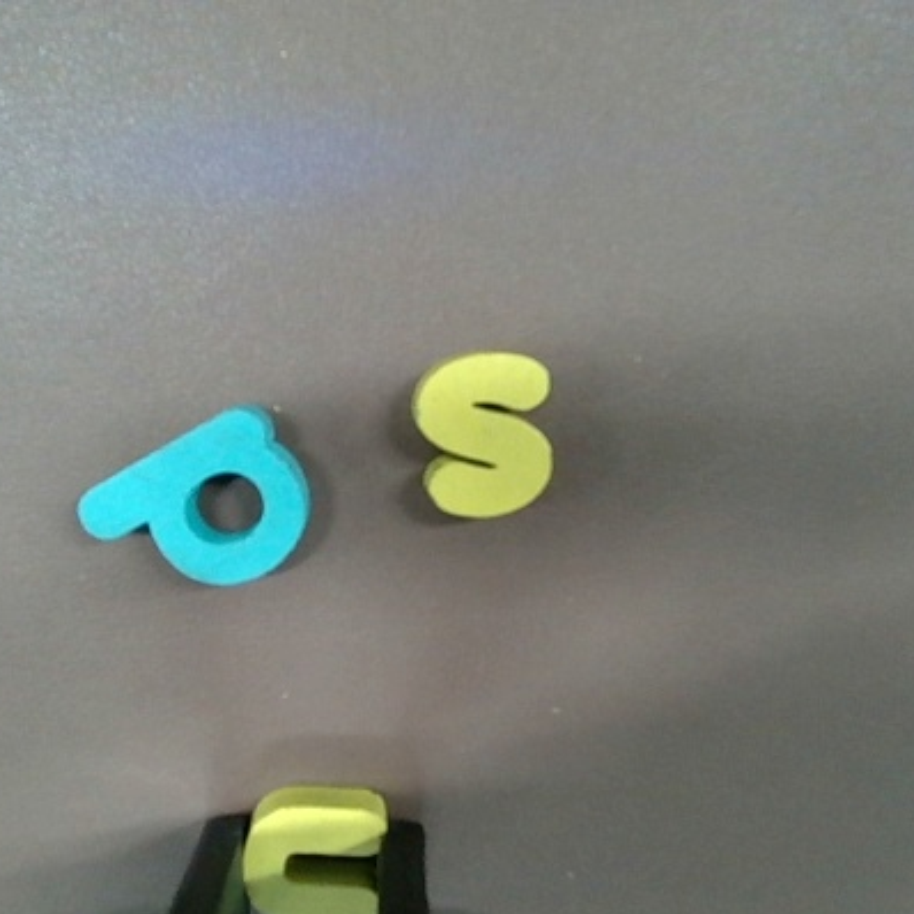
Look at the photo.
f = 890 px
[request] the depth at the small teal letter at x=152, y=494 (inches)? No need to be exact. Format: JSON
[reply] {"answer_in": 5}
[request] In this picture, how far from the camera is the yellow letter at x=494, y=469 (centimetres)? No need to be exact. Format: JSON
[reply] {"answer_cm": 13}
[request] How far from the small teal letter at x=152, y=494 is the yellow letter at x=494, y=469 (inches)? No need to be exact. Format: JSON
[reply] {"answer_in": 2}
